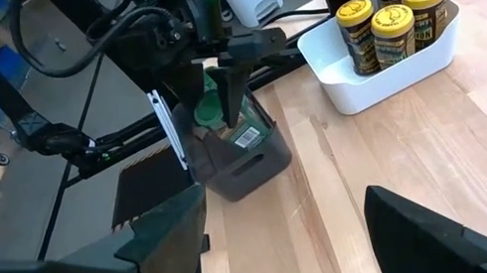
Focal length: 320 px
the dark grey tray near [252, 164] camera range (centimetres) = 45
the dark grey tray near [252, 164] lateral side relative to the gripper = left
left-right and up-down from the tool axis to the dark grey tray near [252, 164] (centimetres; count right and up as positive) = -1, -13
